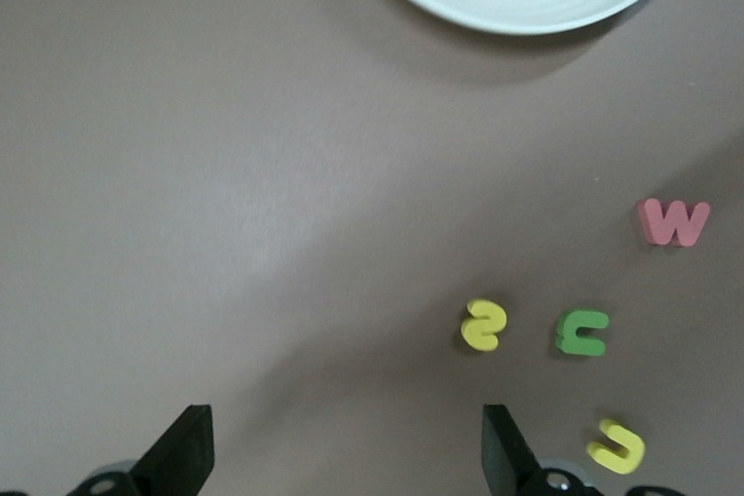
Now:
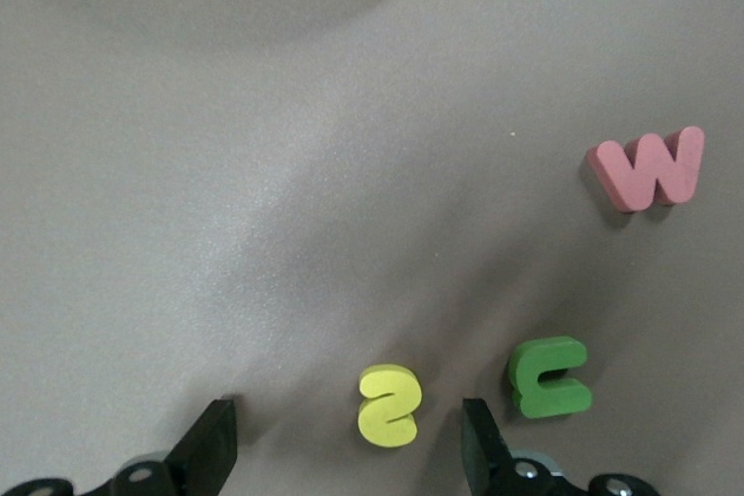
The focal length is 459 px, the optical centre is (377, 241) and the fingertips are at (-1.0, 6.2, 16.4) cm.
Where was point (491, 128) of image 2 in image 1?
[583, 172]
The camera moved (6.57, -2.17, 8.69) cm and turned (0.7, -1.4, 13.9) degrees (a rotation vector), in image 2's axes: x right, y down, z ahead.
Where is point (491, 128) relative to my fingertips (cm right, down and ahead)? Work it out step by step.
In image 1: (583, 172)
Lens distortion: small
With the camera's turn undone = (583, 172) rotated by (-0.7, 1.4, -13.9) degrees = (574, 128)
Shift in x = 574 - 491 = 83 px
Pixels from centre = 574 - 377 = 197 px
Depth = (focal length * move right - pixels from centre * move ahead) / shift = (459 * 6.57 - 197 * 8.69) / 83 = (3015.63 - 1711.93) / 83 = 1303.7 / 83 = 15.7 cm
Right of the camera = (x - centre x) * depth / focal length = (491 - 377) * 15.7 / 459 = 3.9 cm
Down from the camera = (y - centre y) * depth / focal length = (128 - 241) * 15.7 / 459 = -3.9 cm
From the fingertips = (right, down, depth) - fingertips = (3.9, -3.9, 15.7) - (-1.0, 6.2, 16.4) = (4.9, -10.1, -0.7) cm
If I closed now, would that point be between the fingertips? no
